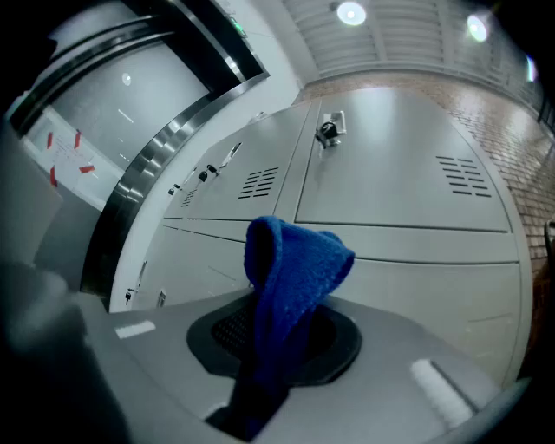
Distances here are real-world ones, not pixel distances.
the spot at pixel <171, 284> → the spot at pixel <210, 287> length:
136 mm
camera-to-spot at pixel <210, 287> distance:
154 mm
measured distance the spot at pixel <249, 198> to the spot at pixel <209, 251>:
106 mm
spatial distance the spot at pixel <187, 252> to the spot at pixel <350, 165>:
304 mm
camera range to the spot at pixel <187, 252>:
219 mm
the spot at pixel <171, 284> depth:
204 mm
the spot at pixel <380, 284> camera depth:
80 mm
